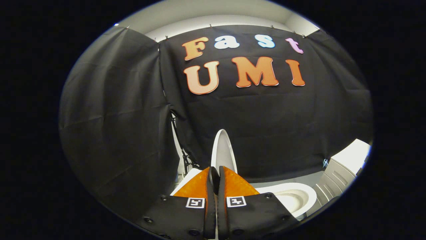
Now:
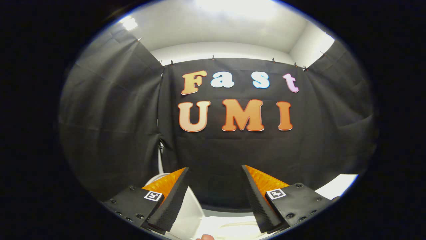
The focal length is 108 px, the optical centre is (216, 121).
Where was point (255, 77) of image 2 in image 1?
[259, 39]
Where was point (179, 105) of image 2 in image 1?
[185, 70]
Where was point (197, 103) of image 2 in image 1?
[205, 64]
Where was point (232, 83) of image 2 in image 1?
[237, 44]
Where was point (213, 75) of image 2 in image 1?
[215, 39]
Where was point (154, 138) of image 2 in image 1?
[165, 110]
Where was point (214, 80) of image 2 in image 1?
[218, 43]
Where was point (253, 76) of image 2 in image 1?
[256, 37]
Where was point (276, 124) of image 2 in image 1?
[289, 79]
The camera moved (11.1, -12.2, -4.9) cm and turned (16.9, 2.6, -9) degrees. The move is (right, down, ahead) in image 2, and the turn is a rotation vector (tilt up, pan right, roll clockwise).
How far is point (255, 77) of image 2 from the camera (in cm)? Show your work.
Same point in image 1: (259, 39)
Lens distortion: too large to triangulate
Depth ≈ 100.6 cm
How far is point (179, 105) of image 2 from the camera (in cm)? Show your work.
Same point in image 1: (185, 70)
Lens distortion: too large to triangulate
Depth ≈ 106.5 cm
